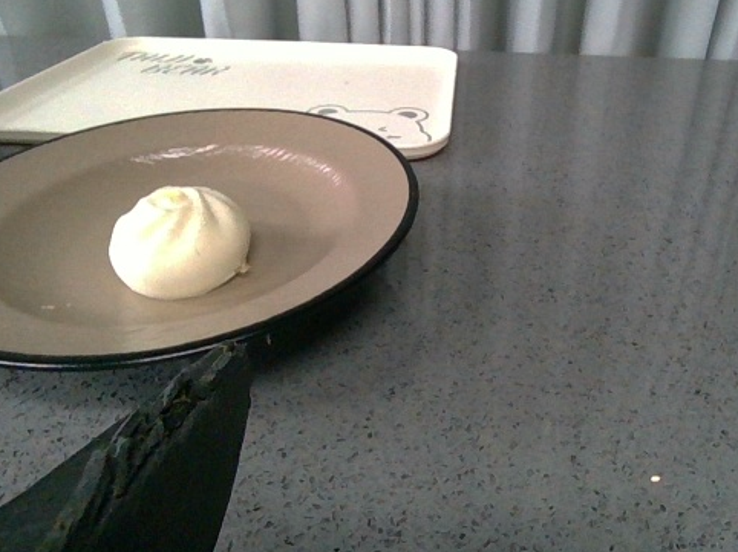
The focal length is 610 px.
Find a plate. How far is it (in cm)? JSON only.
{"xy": [37, 297], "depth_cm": 25.5}
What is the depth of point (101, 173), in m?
0.337
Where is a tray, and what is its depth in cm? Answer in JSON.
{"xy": [391, 90], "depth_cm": 57.2}
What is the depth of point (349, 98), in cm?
55.4
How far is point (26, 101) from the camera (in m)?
0.528
